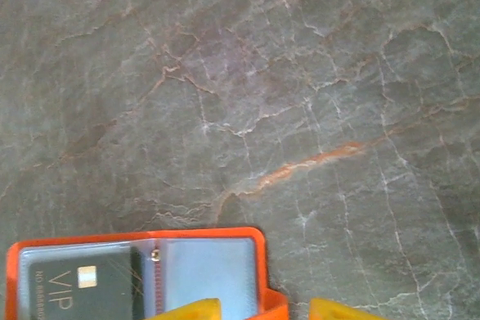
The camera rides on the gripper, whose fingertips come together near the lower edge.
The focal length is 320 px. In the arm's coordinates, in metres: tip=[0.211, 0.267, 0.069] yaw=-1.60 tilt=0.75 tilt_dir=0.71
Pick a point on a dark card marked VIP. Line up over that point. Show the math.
Dark card marked VIP: pixel (82, 295)
Going straight down, the gripper lands at: (333, 282)
Gap right in the image ≈ -0.122 m
Gap up in the image ≈ -0.013 m
Image right, in the arm's axes = (cos(yaw), sin(yaw)) = (cos(-1.60), sin(-1.60)) = (-0.029, -1.000)
Image up, in the arm's axes = (-sin(yaw), cos(yaw)) = (1.000, -0.029)
Move = gap right × image right + gap up × image up = -0.122 × (-0.029, -1.000) + (-0.013) × (1.000, -0.029) = (-0.009, 0.122) m
Target = tip + move = (0.211, 0.267) + (-0.009, 0.122) = (0.202, 0.389) m
Length of the move = √((-0.009)² + 0.122²) = 0.122 m
Already lined up (within 0.02 m)? 0.122 ≥ 0.02, so no
